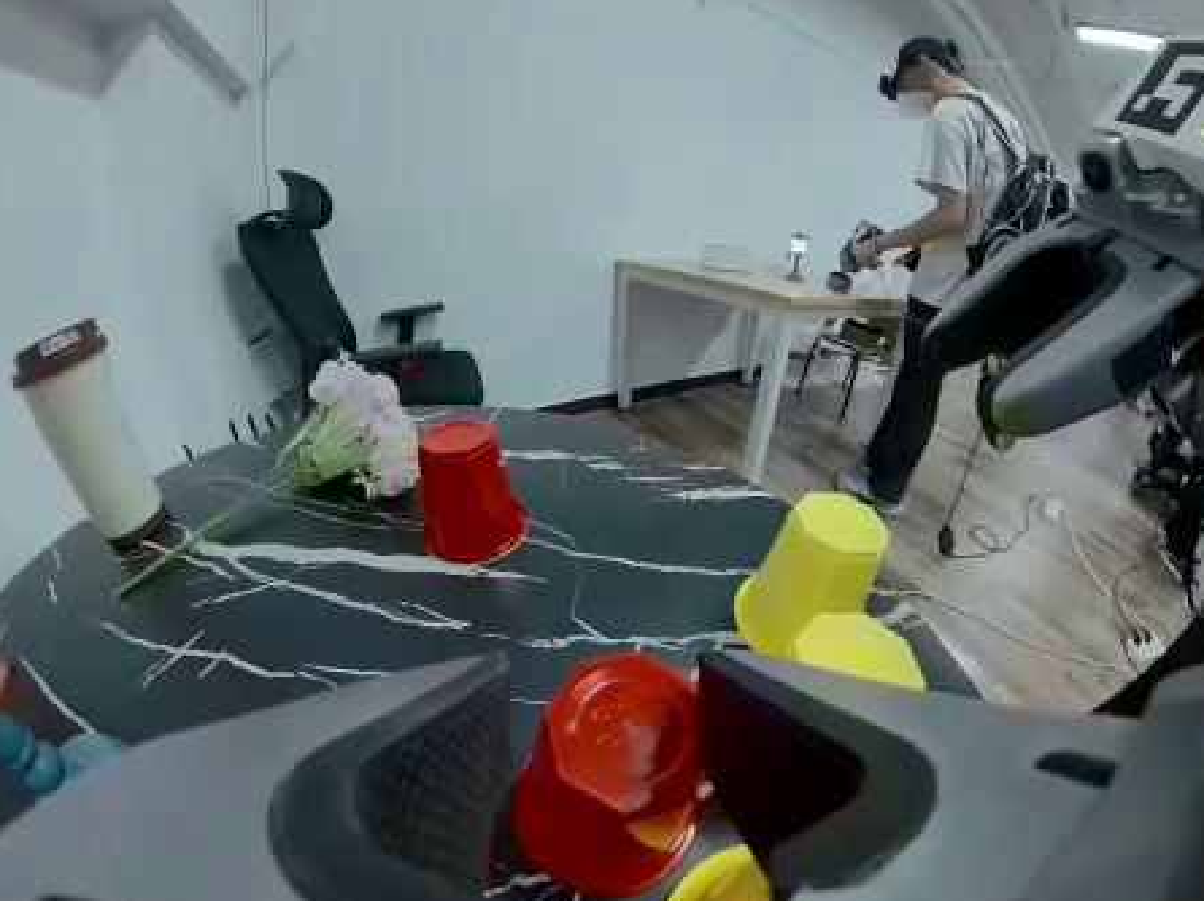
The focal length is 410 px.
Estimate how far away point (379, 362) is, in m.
0.976
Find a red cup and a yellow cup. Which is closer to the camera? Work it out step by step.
Red cup: pixel (473, 521), depth ≈ 24.6 cm
Yellow cup: pixel (857, 646), depth ≈ 11.9 cm
Depths: 11.9 < 24.6
Closer to the camera: yellow cup
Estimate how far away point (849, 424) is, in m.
2.078
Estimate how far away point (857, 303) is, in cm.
121.2
